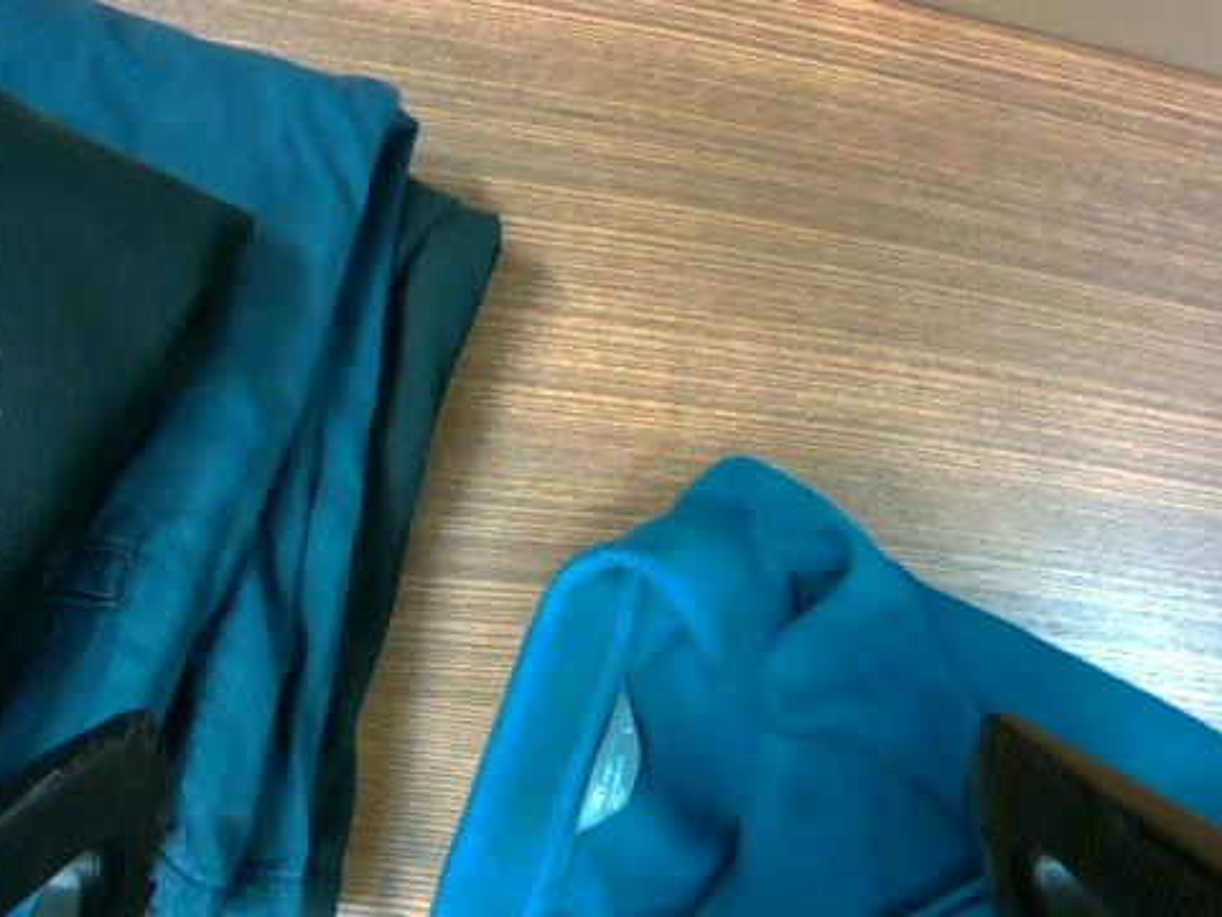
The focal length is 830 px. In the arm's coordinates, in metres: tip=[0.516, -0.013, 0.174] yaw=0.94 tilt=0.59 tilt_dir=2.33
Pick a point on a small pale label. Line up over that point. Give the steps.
Small pale label: at (614, 767)
Going straight down, the gripper lands at: (503, 628)
Error right in the picture ≈ 0.038 m
Error up in the picture ≈ -0.045 m
Picture right, in the arm's axes = (cos(yaw), sin(yaw)) = (cos(0.94), sin(0.94)) = (0.590, 0.808)
Picture up, in the arm's axes = (-sin(yaw), cos(yaw)) = (-0.808, 0.590)
Move = error right · picture right + error up · picture up = 0.038 · (0.590, 0.808) + (-0.045) · (-0.808, 0.590) = (0.059, 0.004) m
Goal = tip + move = (0.516, -0.013) + (0.059, 0.004) = (0.575, -0.009) m
Length of the move = √(0.059² + 0.004²) = 0.059 m
Already lined up (within 0.02 m)? 0.059 ≥ 0.02, so no
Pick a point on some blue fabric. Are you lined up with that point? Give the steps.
Blue fabric: at (818, 676)
Going straight down, the gripper lands at: (503, 628)
Error right in the picture ≈ 0.097 m
Error up in the picture ≈ -0.013 m
Picture right, in the arm's axes = (cos(yaw), sin(yaw)) = (cos(0.94), sin(0.94)) = (0.590, 0.808)
Picture up, in the arm's axes = (-sin(yaw), cos(yaw)) = (-0.808, 0.590)
Move = error right · picture right + error up · picture up = 0.097 · (0.590, 0.808) + (-0.013) · (-0.808, 0.590) = (0.068, 0.071) m
Goal = tip + move = (0.516, -0.013) + (0.068, 0.071) = (0.584, 0.058) m
Length of the move = √(0.068² + 0.071²) = 0.098 m
Lined up (within 0.02 m)? 0.098 ≥ 0.02, so no
